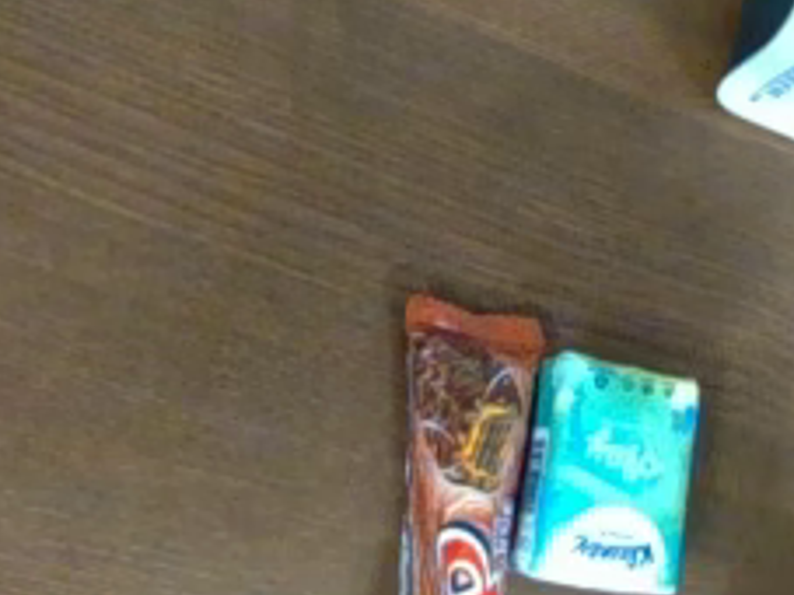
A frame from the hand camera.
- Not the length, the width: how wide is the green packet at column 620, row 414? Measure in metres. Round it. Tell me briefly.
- That'd be about 0.05 m.
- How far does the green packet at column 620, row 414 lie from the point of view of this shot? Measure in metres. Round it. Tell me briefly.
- 0.38 m.
